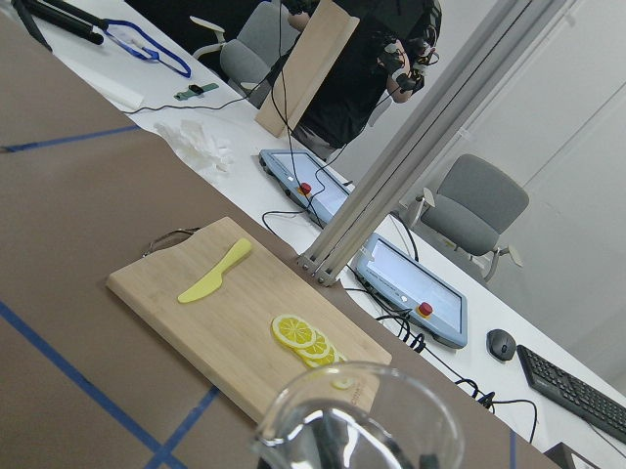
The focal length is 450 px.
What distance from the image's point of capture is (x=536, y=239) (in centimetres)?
243.6

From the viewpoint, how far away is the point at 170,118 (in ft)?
3.56

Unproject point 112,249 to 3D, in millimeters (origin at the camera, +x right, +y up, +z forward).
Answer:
(-245, -20, 551)

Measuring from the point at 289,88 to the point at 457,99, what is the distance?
0.81 metres

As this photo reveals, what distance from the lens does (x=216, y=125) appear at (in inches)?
46.97

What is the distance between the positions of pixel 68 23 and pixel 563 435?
1.50m

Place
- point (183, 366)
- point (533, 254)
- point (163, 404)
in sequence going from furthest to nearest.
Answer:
point (533, 254) > point (183, 366) > point (163, 404)

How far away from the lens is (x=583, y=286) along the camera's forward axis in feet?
7.99

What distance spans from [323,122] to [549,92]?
128.0cm

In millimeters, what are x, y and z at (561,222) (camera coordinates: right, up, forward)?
(1295, 56, 2362)

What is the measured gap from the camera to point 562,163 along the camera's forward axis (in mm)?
2269

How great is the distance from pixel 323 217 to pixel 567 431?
28.84 inches

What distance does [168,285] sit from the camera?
529mm

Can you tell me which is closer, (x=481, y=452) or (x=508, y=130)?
(x=481, y=452)

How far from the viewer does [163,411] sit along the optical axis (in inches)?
17.12

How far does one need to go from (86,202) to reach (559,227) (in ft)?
7.84

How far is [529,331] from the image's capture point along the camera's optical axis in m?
1.30

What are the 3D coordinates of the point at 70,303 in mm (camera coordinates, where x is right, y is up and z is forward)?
(-251, -73, 467)

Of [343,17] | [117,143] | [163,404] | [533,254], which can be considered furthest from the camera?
[533,254]

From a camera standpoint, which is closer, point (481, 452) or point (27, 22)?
point (481, 452)

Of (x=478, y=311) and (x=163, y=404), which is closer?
(x=163, y=404)

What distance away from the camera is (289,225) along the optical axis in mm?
1015
